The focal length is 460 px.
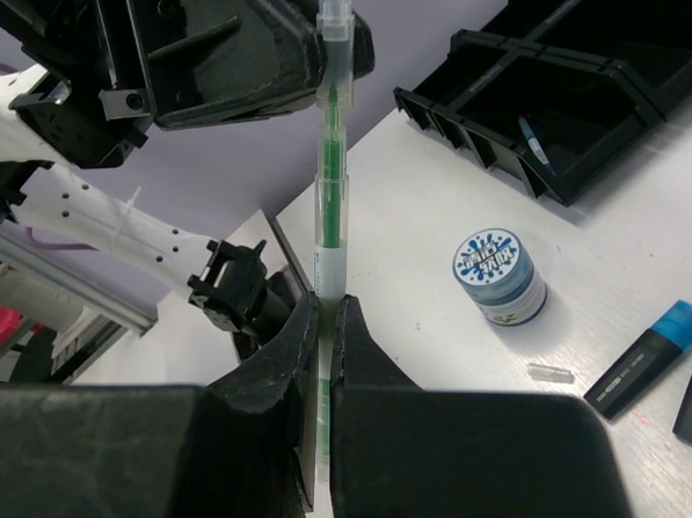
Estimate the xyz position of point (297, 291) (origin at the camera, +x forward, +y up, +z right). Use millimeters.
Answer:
(632, -45, -67)

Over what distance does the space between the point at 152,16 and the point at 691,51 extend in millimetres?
560

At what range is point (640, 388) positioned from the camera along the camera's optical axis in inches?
12.89

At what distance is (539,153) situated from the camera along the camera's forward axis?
0.509 meters

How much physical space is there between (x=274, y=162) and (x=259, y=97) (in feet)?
2.229

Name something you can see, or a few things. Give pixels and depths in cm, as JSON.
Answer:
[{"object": "blue-capped marker", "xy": [647, 356], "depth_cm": 32.9}, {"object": "pen", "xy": [332, 170], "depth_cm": 12.3}]

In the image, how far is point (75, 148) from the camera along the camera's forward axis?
29.1cm

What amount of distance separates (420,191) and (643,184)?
26.2 cm

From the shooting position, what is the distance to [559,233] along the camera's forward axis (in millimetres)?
448

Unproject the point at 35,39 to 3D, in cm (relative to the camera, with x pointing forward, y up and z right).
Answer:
(22.8, 11.2, -15.9)

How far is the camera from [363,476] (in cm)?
3.0

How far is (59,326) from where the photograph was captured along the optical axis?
3.483ft

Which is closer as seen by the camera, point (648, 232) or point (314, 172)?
point (648, 232)

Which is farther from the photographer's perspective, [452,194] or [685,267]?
[452,194]

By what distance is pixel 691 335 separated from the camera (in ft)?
1.062

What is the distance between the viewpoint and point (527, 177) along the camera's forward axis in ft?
1.503

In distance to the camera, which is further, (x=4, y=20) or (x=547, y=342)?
(x=547, y=342)

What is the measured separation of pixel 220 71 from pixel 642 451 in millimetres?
354
